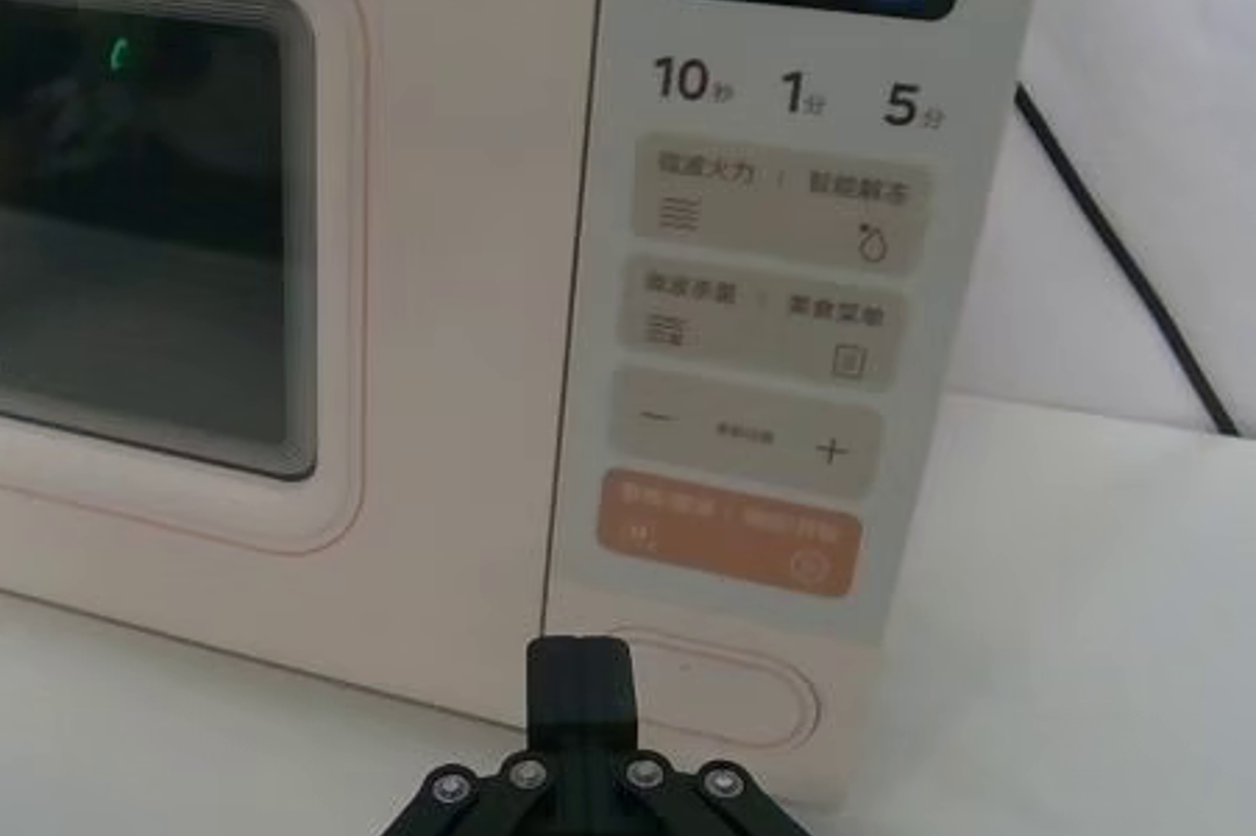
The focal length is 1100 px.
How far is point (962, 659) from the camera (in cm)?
34.7
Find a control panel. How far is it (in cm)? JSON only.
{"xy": [789, 210], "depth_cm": 22.0}
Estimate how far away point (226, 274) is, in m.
0.27
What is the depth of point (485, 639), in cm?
28.1
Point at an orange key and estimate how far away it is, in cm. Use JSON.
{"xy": [739, 536], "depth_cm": 24.9}
